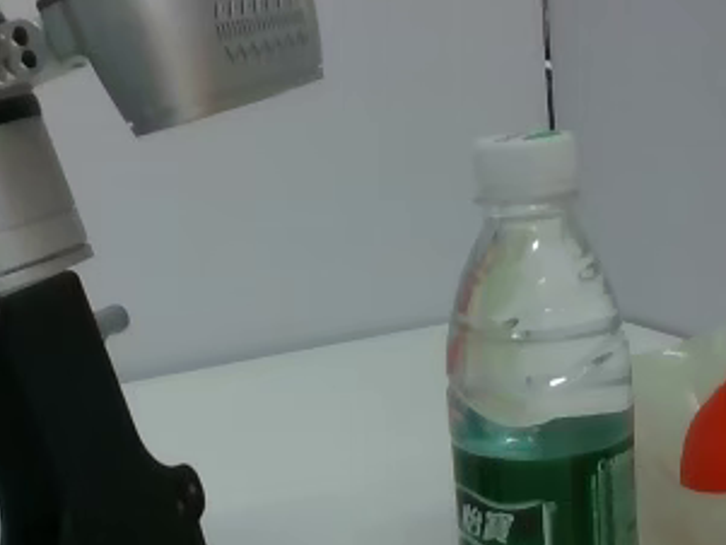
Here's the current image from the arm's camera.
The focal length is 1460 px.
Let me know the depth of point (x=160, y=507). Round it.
42 centimeters

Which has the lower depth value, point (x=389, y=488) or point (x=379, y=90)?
point (x=389, y=488)

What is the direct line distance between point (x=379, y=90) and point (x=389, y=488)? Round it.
37 centimeters

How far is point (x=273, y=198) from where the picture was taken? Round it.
96 centimeters

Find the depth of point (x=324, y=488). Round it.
69 centimeters

